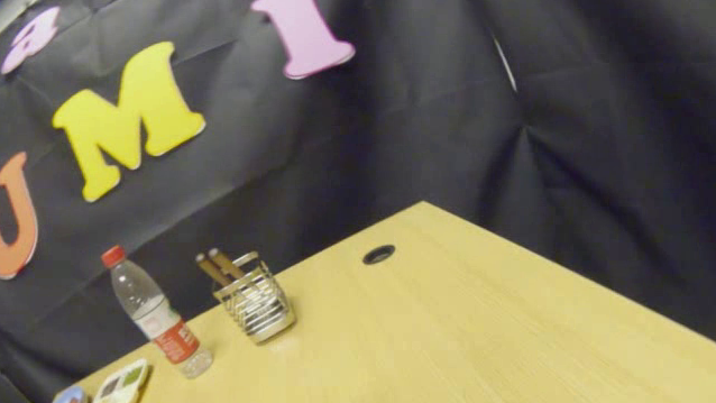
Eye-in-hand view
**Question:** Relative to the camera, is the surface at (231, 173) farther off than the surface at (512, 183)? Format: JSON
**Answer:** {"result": false}

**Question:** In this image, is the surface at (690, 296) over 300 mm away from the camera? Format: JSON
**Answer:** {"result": true}

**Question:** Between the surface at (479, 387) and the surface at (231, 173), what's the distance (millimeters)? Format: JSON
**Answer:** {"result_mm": 748}

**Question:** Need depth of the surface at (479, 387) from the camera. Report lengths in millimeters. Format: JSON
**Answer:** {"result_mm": 239}

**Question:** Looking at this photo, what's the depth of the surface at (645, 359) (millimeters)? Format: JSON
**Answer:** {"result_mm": 178}

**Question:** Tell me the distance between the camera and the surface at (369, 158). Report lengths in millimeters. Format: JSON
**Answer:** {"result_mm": 898}

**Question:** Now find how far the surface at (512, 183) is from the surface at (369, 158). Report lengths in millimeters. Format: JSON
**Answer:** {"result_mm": 407}

